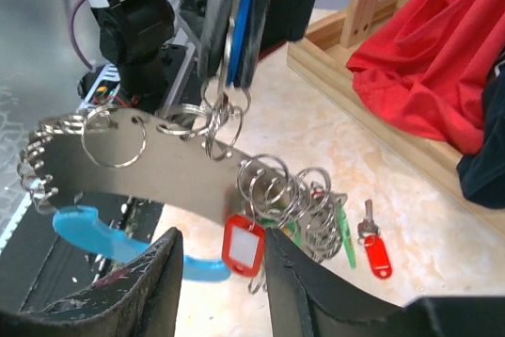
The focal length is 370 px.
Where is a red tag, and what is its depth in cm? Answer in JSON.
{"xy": [380, 264], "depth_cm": 38.8}
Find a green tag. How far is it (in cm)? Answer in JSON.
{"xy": [351, 248], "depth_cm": 39.9}
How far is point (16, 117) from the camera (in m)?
0.514
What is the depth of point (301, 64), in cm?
54.0
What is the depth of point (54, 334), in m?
0.043
